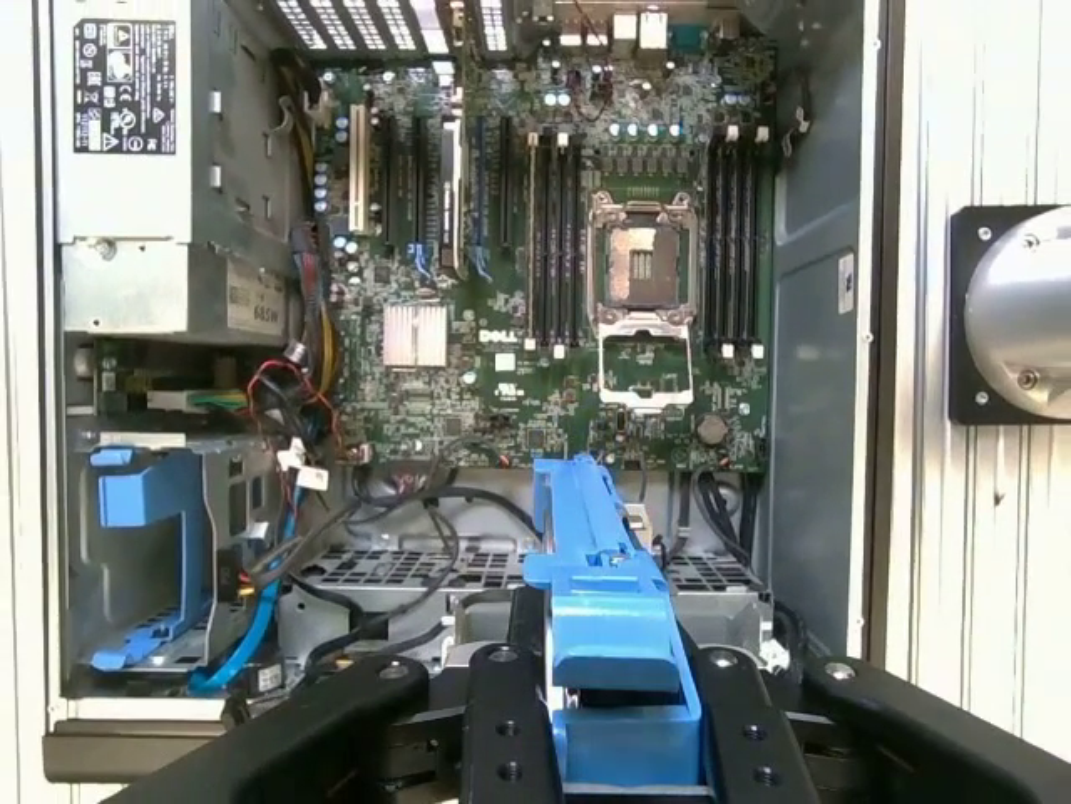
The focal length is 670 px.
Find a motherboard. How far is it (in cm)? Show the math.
Pixel: (548, 221)
Edge pixels: (331, 249), (771, 254)
Span in pixels = √((771 − 331)² + (254 − 249)²) = 440 px
Physical span ≈ 31.2 cm
Depth = focal length × physical span ÷ span in pixels = 670 × 31.2 ÷ 440 = 47.5 cm
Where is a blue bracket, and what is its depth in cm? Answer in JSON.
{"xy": [614, 635], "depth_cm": 10.7}
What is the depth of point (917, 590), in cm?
51.2
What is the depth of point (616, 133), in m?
0.459
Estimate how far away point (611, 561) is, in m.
0.141
